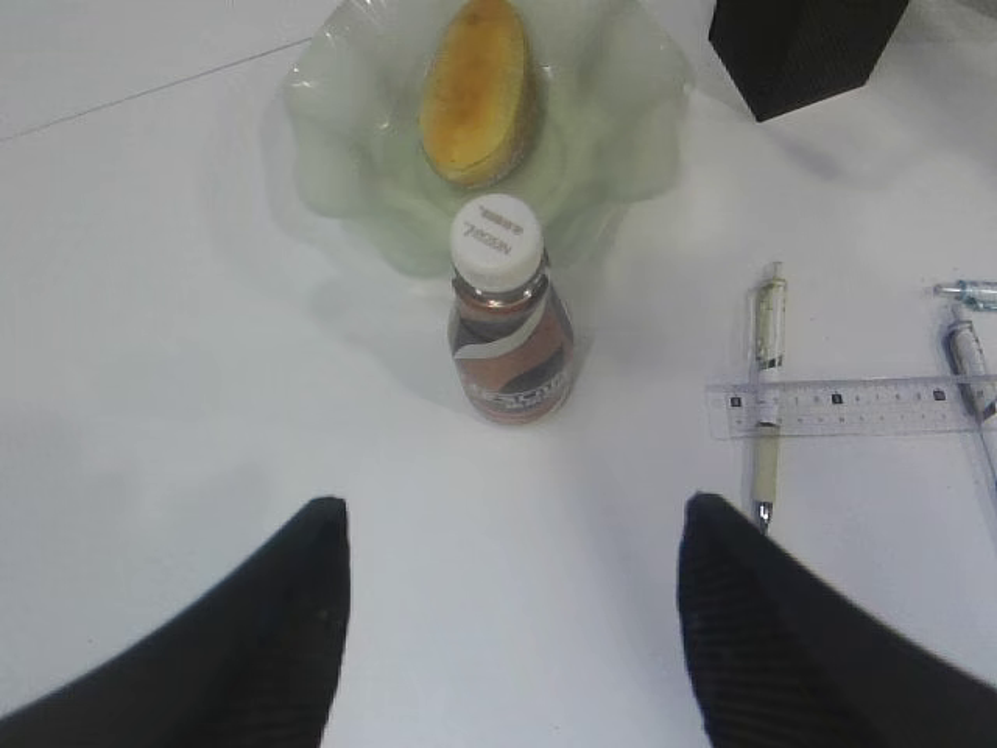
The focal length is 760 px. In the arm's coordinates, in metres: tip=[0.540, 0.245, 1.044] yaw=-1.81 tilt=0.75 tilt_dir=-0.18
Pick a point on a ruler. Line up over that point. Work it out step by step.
Ruler: pixel (912, 404)
Going straight down, the gripper lands at: (534, 621)
Gap right in the picture ~ 0.193 m
Gap up in the picture ~ 0.106 m
Picture right, in the arm's axes = (cos(yaw), sin(yaw)) = (cos(-1.81), sin(-1.81)) = (-0.237, -0.972)
Picture up, in the arm's axes = (-sin(yaw), cos(yaw)) = (0.972, -0.237)
Move = gap right * picture right + gap up * picture up = 0.193 * (-0.237, -0.972) + 0.106 * (0.972, -0.237) = (0.057, -0.213) m
Target = tip + move = (0.540, 0.245) + (0.057, -0.213) = (0.597, 0.032) m
Distance to move = sqrt(0.057**2 + (-0.213)**2) = 0.220 m
Already lined up (within 0.02 m)? 0.220 >= 0.02, so no
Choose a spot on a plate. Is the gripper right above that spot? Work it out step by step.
Plate: pixel (614, 74)
Going straight down, the gripper lands at: (534, 621)
Gap right in the picture ~ 0.050 m
Gap up in the picture ~ 0.299 m
Picture right, in the arm's axes = (cos(yaw), sin(yaw)) = (cos(-1.81), sin(-1.81)) = (-0.237, -0.972)
Picture up, in the arm's axes = (-sin(yaw), cos(yaw)) = (0.972, -0.237)
Move = gap right * picture right + gap up * picture up = 0.050 * (-0.237, -0.972) + 0.299 * (0.972, -0.237) = (0.279, -0.119) m
Target = tip + move = (0.540, 0.245) + (0.279, -0.119) = (0.819, 0.126) m
Distance to move = sqrt(0.279**2 + (-0.119)**2) = 0.303 m
Lined up (within 0.02 m)? 0.303 >= 0.02, so no
